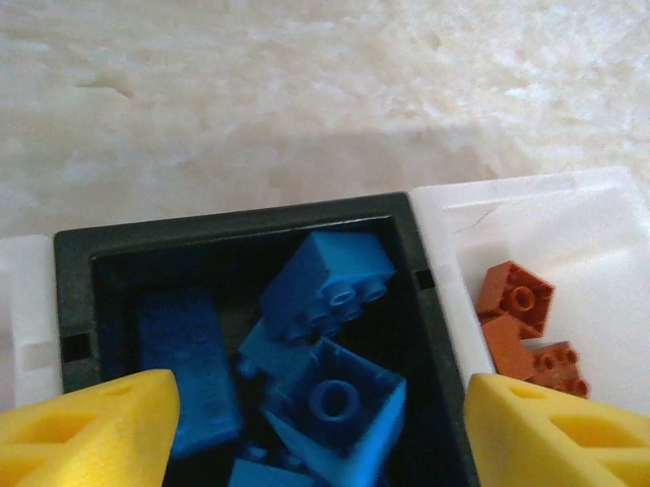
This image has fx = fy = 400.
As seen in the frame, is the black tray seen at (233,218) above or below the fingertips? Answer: above
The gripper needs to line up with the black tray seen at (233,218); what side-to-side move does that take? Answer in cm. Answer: left 2.9 centimetres
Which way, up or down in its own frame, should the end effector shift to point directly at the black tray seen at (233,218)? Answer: up
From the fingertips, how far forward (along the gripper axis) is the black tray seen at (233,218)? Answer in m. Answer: 0.053 metres
